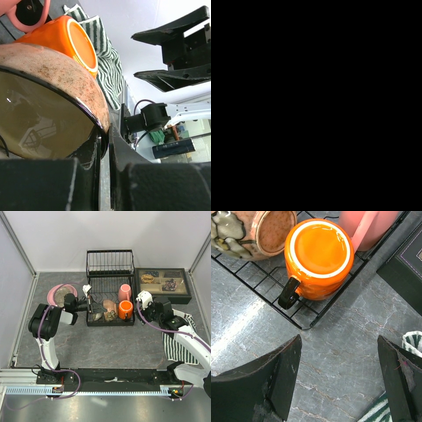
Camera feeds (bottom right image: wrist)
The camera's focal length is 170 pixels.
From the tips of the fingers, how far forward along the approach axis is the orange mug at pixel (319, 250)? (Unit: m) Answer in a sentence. Ignoring sideways offset, the orange mug at pixel (319, 250) is ahead of the fingertips along the tool axis by 0.110 meters.
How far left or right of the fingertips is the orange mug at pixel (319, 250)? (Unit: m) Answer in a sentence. Taken left-right from the claw, the orange mug at pixel (319, 250) is located 0.023 meters to the left.
